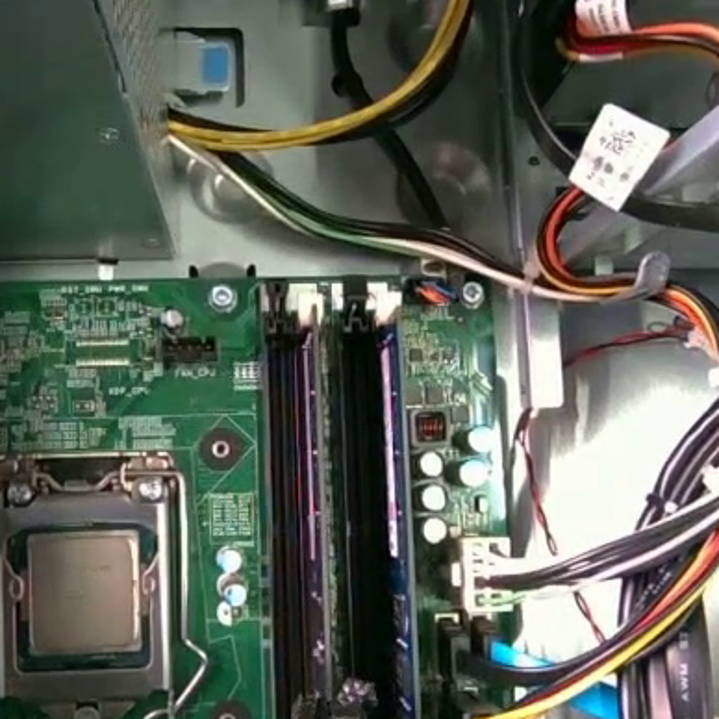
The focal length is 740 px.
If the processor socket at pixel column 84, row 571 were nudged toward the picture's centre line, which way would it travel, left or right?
right
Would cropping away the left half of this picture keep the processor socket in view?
no
